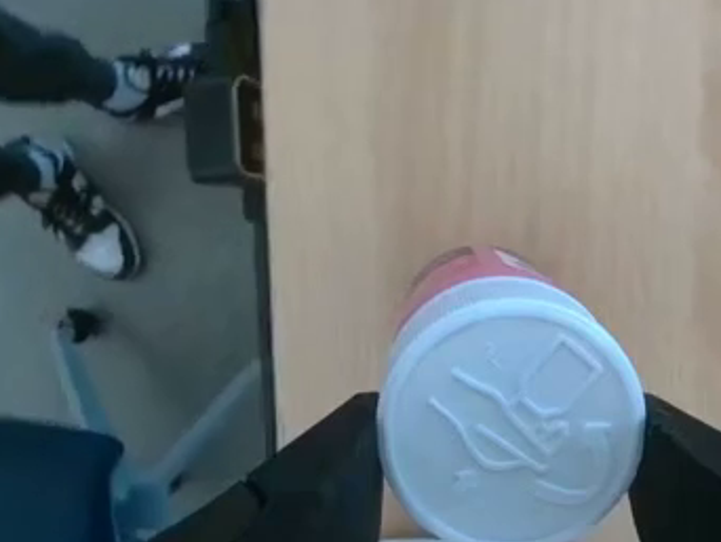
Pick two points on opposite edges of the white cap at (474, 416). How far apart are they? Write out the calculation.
Real size ~ 3.8 cm
Edges: (378, 416), (644, 416)
Apparent size = 644 - 378 = 266 px
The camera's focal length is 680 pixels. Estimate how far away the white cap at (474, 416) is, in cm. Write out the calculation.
Depth = focal length * real size / apparent size = 680 * 3.8 / 266 = 9.7 cm
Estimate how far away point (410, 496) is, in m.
0.098
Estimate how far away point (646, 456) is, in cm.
9.5
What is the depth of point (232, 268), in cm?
119.9
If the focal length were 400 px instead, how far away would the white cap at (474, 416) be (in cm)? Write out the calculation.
Depth = focal length * real size / apparent size = 400 * 3.8 / 266 = 5.7 cm
